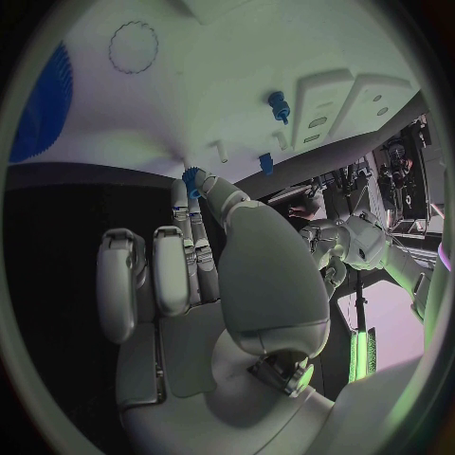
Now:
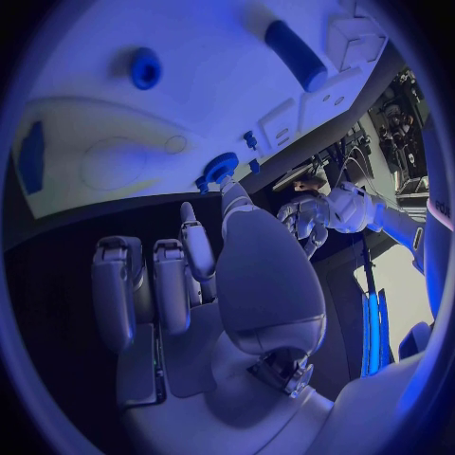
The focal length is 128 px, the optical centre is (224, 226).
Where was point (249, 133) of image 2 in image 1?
[279, 94]
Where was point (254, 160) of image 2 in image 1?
[267, 155]
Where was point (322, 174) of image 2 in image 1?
[319, 199]
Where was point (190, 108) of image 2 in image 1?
out of view
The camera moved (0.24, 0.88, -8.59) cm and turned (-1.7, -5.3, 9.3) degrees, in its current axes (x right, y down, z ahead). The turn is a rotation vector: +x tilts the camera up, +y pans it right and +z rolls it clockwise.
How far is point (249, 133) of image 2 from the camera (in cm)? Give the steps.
In image 1: (279, 94)
Lens distortion: too large to triangulate
Depth by eye ≈ 15.4 cm
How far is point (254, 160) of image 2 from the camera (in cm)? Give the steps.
In image 1: (267, 155)
Lens distortion: too large to triangulate
Depth by eye ≈ 25.3 cm
